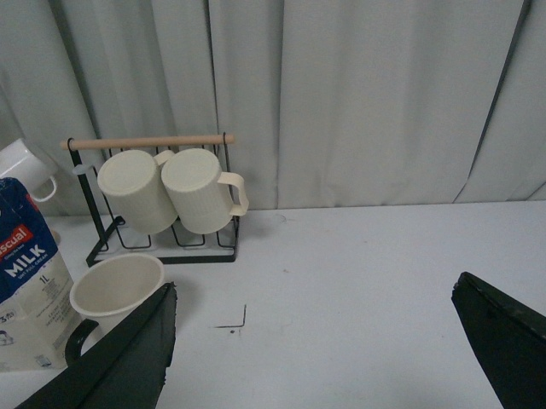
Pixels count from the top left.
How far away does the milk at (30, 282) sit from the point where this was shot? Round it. Close to 31 centimeters.
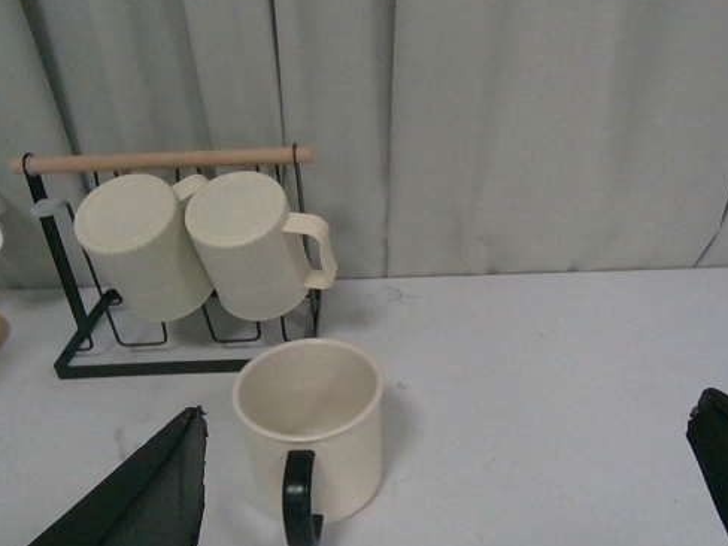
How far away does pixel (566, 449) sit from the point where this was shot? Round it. Close to 43 centimeters.
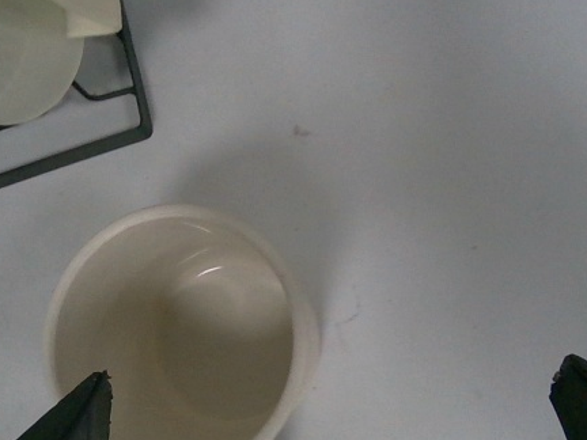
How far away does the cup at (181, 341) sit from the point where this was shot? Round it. Close to 26 centimeters.
